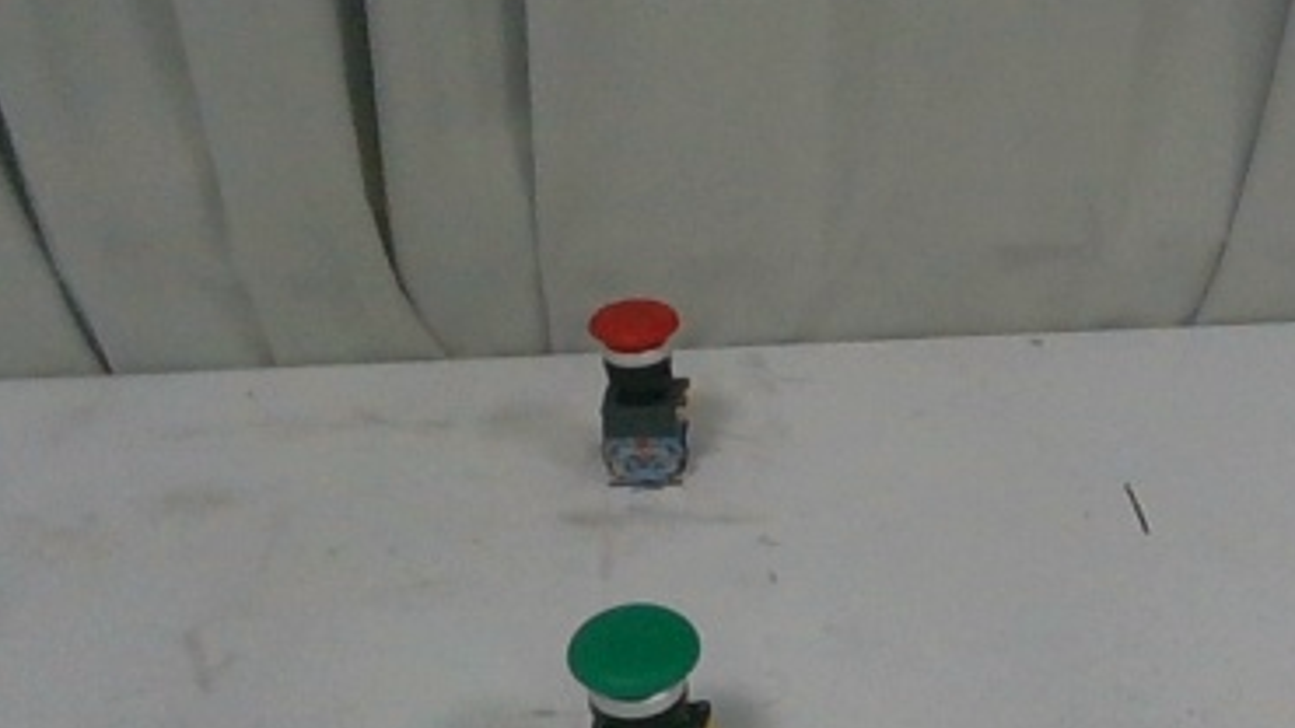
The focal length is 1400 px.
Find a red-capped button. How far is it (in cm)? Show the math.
Pixel: (635, 323)
Opposite edges: (589, 327), (677, 327)
Apparent size = 677 - 589 = 88 px
Real size ≈ 3.7 cm
Distance from the camera = focal length · real size / apparent size = 1400 · 3.7 / 88 = 58.9 cm
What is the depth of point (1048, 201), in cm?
67.3
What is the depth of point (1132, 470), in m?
0.612
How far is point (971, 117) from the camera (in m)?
0.644
